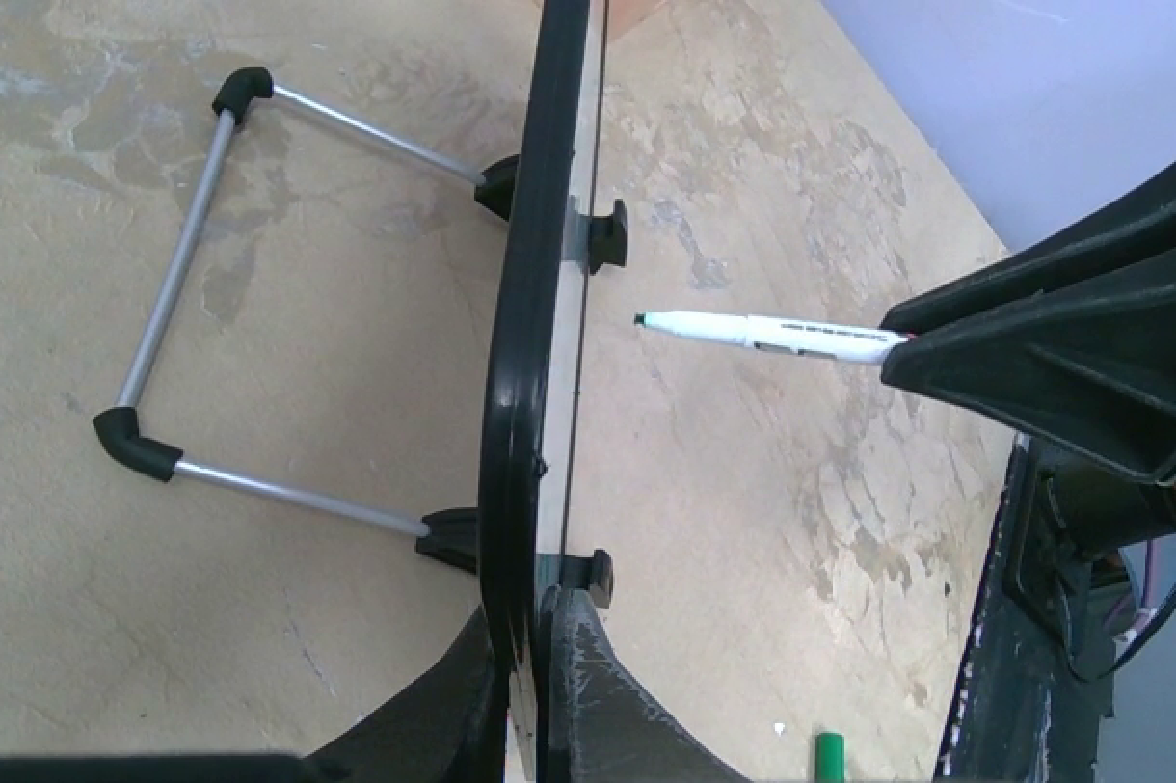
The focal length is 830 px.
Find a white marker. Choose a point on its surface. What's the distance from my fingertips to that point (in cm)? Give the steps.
Where the fingertips would meet: at (543, 611), depth ≈ 14.8 cm
White marker: at (781, 336), depth ≈ 23.6 cm
Forward = object depth − fingertip depth = 23.6 − 14.8 = 8.8 cm
Right of the fingertips ≈ 6.3 cm
Down from the fingertips ≈ -6.3 cm
Distance = √(forward² + right² + down²) = √(8.8² + 6.3² + (-6.3)²) = 12.5 cm
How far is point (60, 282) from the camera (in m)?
0.245
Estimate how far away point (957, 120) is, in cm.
69.4
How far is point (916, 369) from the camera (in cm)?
23.2
